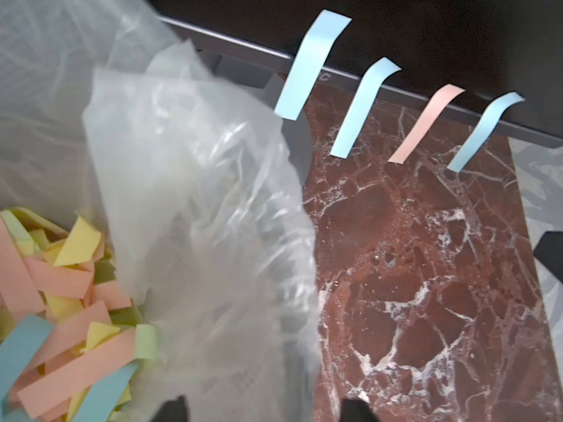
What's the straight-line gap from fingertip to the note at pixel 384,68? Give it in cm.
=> 23.1 centimetres
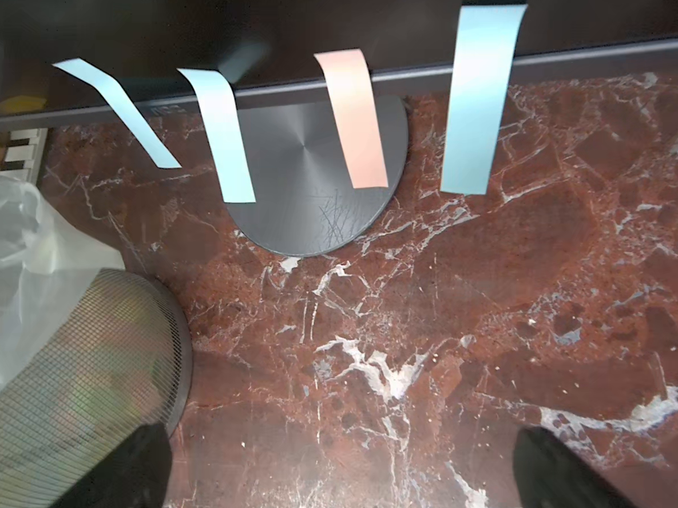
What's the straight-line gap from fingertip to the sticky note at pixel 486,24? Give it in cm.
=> 12.5 centimetres
